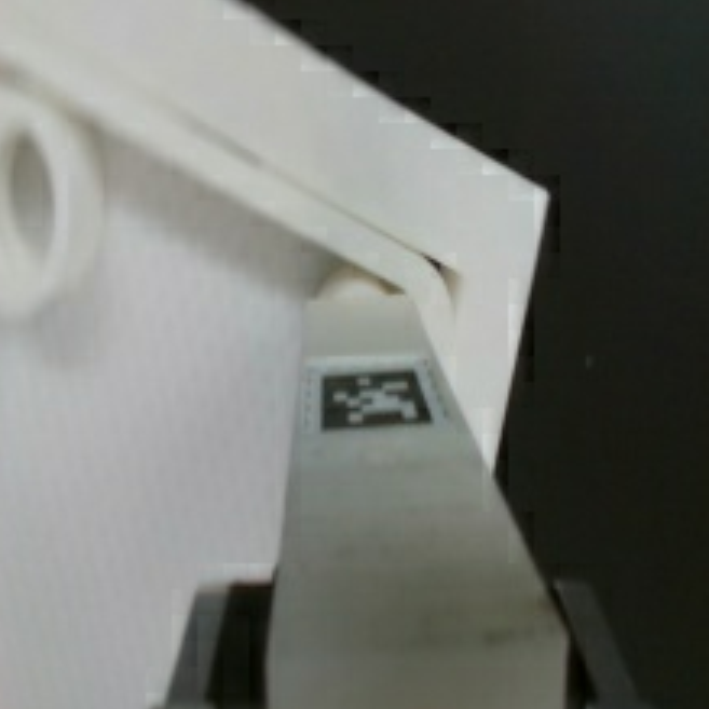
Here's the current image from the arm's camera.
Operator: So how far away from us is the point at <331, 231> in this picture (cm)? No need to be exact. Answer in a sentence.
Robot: Relative to the camera, the point at <331, 231> sits at a depth of 15 cm.
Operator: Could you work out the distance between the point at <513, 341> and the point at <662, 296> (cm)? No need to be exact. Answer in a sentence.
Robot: A straight line from the point at <513, 341> to the point at <662, 296> would be 7 cm long.
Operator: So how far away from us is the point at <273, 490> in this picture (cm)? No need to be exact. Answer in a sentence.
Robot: The range from the camera to the point at <273, 490> is 18 cm.
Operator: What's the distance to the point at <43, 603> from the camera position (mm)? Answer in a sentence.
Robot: Relative to the camera, the point at <43, 603> sits at a depth of 184 mm.
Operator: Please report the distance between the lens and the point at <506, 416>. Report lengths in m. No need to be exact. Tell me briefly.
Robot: The point at <506, 416> sits 0.19 m from the camera.
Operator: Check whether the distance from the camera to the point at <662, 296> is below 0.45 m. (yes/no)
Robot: yes
